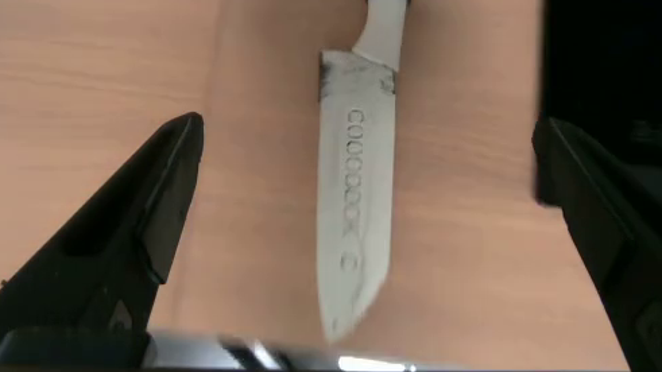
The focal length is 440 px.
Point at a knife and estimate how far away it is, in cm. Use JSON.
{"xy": [362, 186], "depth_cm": 24.7}
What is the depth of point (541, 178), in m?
0.253
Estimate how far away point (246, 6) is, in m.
0.283
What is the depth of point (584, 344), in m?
0.244
